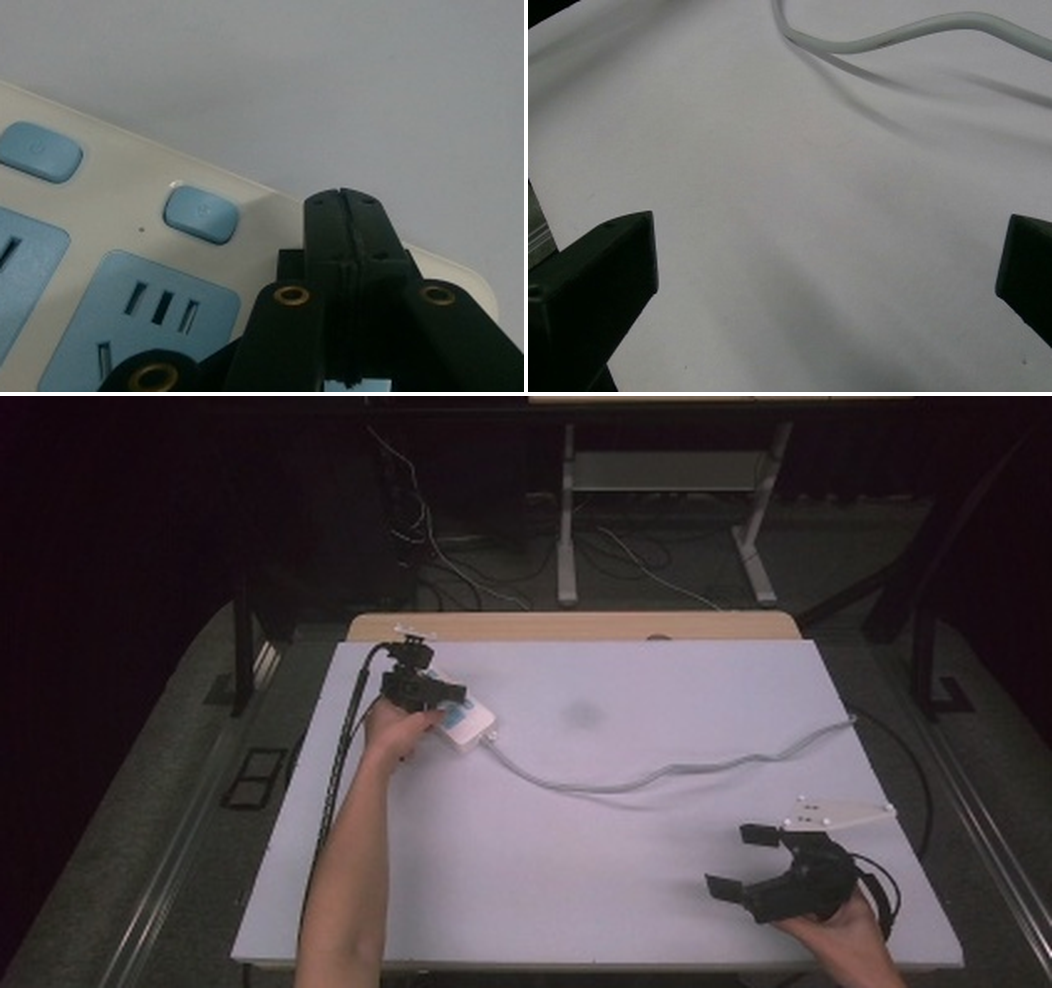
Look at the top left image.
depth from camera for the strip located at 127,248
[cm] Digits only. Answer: 10.3
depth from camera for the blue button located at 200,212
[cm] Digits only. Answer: 11.1
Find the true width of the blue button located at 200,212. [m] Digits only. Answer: 0.011
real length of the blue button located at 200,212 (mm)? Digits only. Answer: 19
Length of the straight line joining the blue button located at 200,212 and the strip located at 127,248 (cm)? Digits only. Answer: 2.0
